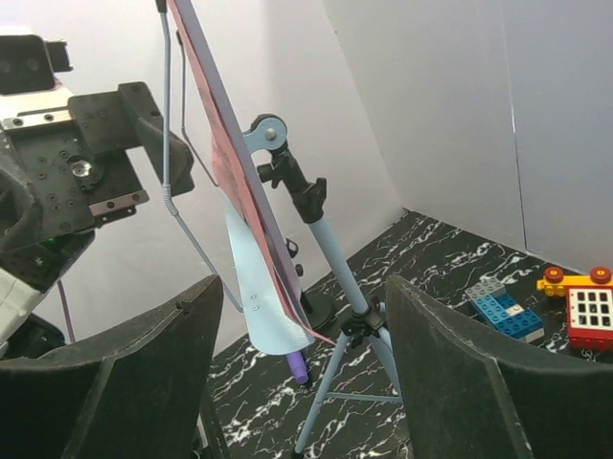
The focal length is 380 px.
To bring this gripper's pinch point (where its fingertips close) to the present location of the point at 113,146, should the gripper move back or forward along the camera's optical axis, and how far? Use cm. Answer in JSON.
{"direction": "forward", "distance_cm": 14.7}

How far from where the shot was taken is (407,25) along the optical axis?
0.704 metres

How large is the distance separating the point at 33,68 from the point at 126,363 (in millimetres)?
313

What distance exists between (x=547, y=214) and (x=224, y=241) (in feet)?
2.241

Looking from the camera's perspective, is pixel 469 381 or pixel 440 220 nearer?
pixel 469 381

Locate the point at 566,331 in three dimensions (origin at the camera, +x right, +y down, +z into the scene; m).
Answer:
(0.425, 0.161, 0.609)

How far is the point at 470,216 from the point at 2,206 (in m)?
0.853

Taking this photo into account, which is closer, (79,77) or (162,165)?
(162,165)

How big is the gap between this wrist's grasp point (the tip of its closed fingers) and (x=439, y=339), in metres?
0.070

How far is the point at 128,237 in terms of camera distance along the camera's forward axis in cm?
81.8

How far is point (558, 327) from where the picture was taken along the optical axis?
61.8cm

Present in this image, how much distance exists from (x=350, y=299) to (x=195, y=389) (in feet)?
1.132

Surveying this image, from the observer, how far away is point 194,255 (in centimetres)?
89.4

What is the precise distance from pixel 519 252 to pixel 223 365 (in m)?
0.710

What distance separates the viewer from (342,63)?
0.912m

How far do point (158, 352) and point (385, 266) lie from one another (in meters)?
0.882

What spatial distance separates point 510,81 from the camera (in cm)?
59.1

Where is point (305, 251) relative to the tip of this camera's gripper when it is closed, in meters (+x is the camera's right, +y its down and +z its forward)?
(-0.004, 0.028, 0.875)

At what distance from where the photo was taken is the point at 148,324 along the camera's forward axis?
9.2cm

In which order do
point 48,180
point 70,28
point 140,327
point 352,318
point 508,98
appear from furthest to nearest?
1. point 70,28
2. point 508,98
3. point 352,318
4. point 48,180
5. point 140,327

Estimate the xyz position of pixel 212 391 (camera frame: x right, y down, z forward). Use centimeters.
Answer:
(-21.4, 35.8, 84.4)

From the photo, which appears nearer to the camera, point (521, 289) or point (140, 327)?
point (140, 327)

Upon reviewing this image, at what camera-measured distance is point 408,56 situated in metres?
0.747

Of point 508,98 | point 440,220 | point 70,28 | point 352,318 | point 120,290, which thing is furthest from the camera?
point 440,220

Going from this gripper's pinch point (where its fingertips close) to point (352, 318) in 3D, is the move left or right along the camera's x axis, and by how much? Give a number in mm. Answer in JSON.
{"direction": "right", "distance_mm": 58}

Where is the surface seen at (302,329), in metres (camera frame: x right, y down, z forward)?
(-0.003, 0.055, 0.215)

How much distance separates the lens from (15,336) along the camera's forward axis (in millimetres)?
516
